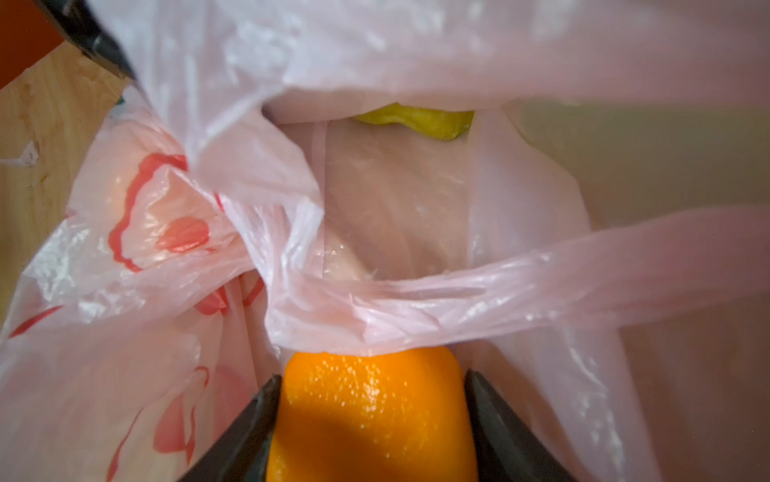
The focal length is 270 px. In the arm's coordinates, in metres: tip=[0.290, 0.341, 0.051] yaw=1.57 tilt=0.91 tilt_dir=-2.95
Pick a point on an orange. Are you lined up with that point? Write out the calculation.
Orange: at (371, 417)
Going straight down, the gripper lands at: (372, 387)
Offset right in the picture ≈ 0.004 m
Offset up in the picture ≈ -0.005 m
Picture right, in the arm's axes = (cos(yaw), sin(yaw)) = (cos(1.57), sin(1.57)) = (0.001, 1.000)
Picture up, in the arm's axes = (-sin(yaw), cos(yaw)) = (-1.000, 0.001)
Move = offset right × picture right + offset up × picture up = 0.004 × (0.001, 1.000) + (-0.005) × (-1.000, 0.001) = (0.005, 0.004) m
Target = tip + move = (0.290, 0.341) + (0.005, 0.004) = (0.295, 0.345) m
Length of the move = √(0.005² + 0.004²) = 0.006 m
Lined up (within 0.02 m)? 0.006 < 0.02, so yes
